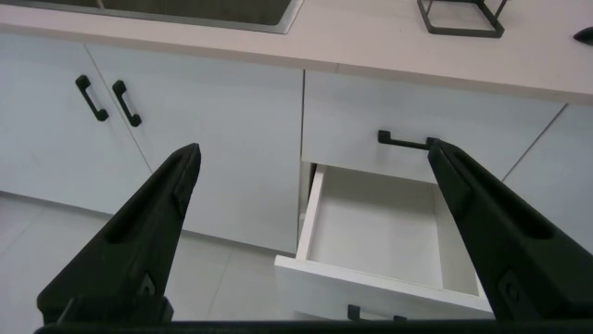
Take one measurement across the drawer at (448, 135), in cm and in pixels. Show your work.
Real size ≈ 37.0 cm
Edges: (304, 117), (528, 146)
Size in pixels = sqrt((528 - 304)^2 + (146 - 117)^2) = 226 px
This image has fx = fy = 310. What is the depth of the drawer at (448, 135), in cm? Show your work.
Distance = focal length * real size / size in pixels = 310 * 37.0 / 226 = 50.8 cm
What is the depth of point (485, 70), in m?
0.425
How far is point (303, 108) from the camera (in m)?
0.529
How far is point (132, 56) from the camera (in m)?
0.522
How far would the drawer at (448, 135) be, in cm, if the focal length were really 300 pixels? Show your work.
Distance = focal length * real size / size in pixels = 300 * 37.0 / 226 = 49.1 cm
